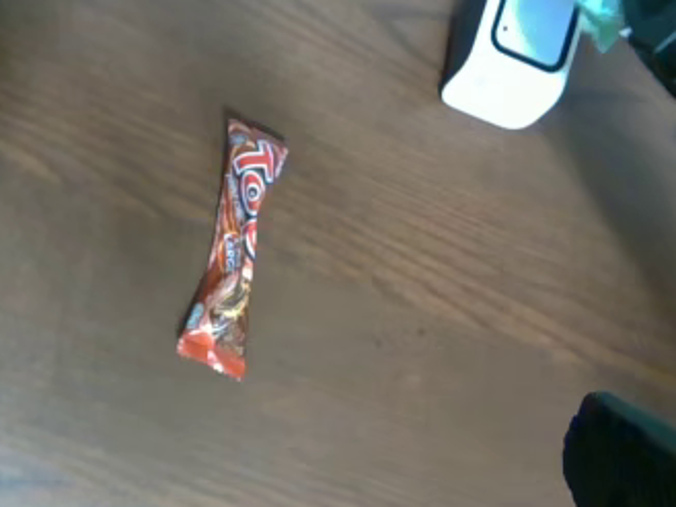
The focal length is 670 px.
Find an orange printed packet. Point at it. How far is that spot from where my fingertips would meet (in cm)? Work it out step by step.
Where the fingertips would meet: pixel (238, 429), depth ≈ 9.5 cm
Orange printed packet: pixel (210, 343), depth ≈ 45.4 cm
Ahead = object depth - fingertip depth = 45.4 - 9.5 = 35.9 cm
Right of the fingertips ≈ -2.2 cm
Down from the fingertips ≈ 6.9 cm
Distance = √(ahead² + right² + down²) = √(35.9² + (-2.2)² + 6.9²) = 36.6 cm
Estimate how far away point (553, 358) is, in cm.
53.8
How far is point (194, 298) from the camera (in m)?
0.470
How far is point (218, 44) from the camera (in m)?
0.544
